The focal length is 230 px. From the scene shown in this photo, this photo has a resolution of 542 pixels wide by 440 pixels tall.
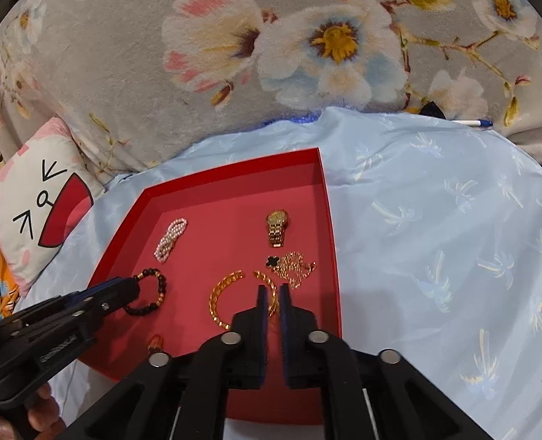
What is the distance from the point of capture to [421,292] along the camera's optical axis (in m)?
0.145

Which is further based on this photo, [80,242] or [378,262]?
[80,242]

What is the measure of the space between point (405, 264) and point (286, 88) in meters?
0.299

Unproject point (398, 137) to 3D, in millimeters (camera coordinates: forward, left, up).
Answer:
(248, -160, 106)

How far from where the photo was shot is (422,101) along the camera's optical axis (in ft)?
0.937

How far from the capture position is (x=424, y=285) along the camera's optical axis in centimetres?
14.7

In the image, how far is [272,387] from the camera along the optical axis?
5.01 inches

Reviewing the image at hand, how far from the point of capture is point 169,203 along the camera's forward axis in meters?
0.306

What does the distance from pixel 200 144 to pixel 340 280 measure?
1.175 feet

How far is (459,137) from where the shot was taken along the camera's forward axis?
8.48 inches

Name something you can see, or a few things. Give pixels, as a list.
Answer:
- big gold bangle [230,296]

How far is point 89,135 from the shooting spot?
40.1 centimetres

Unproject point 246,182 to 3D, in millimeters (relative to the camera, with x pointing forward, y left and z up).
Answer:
(274, 29, 45)

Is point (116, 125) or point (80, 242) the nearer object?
point (80, 242)

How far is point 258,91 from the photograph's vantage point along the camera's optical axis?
329 mm

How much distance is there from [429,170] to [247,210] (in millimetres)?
215

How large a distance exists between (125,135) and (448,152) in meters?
0.565

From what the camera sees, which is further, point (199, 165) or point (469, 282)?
point (199, 165)
